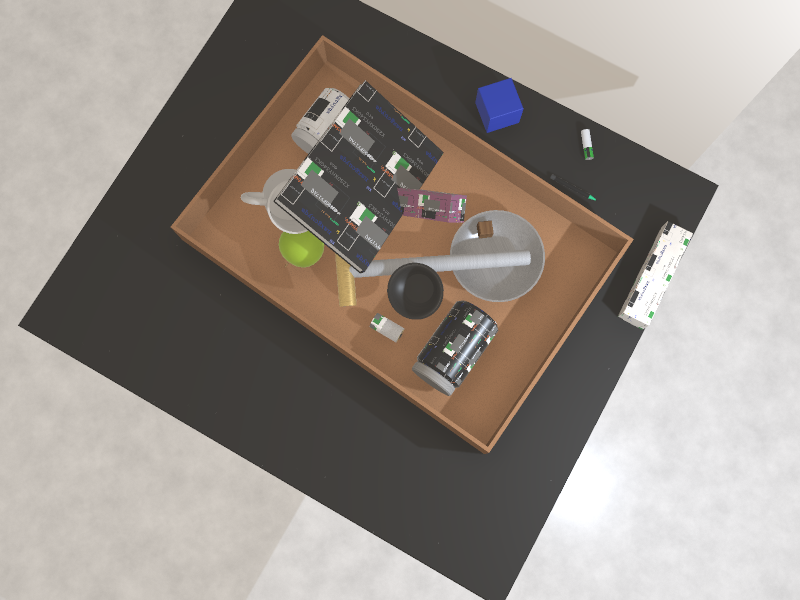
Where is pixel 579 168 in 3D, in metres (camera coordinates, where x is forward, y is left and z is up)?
(1.434, -0.300, 0.220)

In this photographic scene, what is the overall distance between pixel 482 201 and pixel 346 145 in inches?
10.25

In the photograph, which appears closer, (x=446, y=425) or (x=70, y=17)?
(x=446, y=425)

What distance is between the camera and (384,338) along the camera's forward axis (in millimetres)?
1373

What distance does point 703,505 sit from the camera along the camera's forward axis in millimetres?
1925

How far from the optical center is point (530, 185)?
4.545ft

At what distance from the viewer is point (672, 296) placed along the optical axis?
202.4 cm

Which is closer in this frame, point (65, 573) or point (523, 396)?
point (523, 396)

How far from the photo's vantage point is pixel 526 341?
1371 millimetres

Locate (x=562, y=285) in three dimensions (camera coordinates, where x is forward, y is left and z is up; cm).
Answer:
(139.0, -26.3, 2.3)

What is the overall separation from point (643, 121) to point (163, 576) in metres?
1.47

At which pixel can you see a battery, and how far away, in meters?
[587,144], 1.427 meters

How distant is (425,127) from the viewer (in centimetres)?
144.6

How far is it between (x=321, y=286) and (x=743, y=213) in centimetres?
118.3

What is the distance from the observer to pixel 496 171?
142.5 cm

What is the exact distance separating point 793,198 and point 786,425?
0.55 metres

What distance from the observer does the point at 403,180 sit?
133.3cm

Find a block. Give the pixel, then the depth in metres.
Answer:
(499, 105), 1.395 metres
